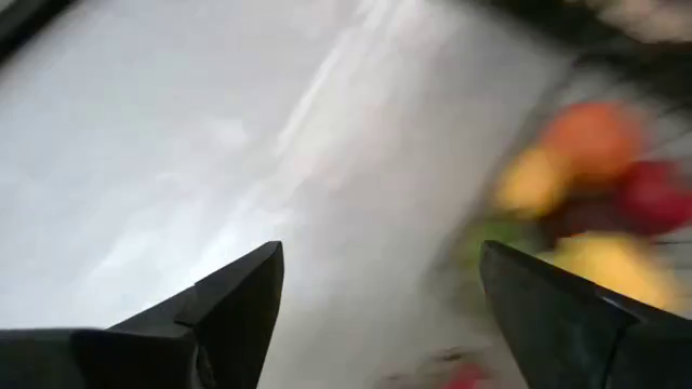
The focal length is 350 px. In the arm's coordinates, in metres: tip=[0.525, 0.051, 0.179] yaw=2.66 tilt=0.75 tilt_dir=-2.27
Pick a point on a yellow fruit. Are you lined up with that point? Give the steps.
Yellow fruit: at (534, 179)
Where the gripper would land if lowered straight down: (319, 306)
Offset right in the image ≈ 0.160 m
Offset up in the image ≈ 0.093 m
Image right, in the arm's axes = (cos(yaw), sin(yaw)) = (cos(2.66), sin(2.66)) = (-0.886, 0.463)
Image up, in the arm's axes = (-sin(yaw), cos(yaw)) = (-0.463, -0.886)
Move = offset right * image right + offset up * image up = 0.160 * (-0.886, 0.463) + 0.093 * (-0.463, -0.886) = (-0.185, -0.008) m
Target = tip + move = (0.525, 0.051) + (-0.185, -0.008) = (0.340, 0.043) m
Distance to move = sqrt((-0.185)^2 + (-0.008)^2) = 0.185 m
Lined up (within 0.02 m)? 0.185 >= 0.02, so no
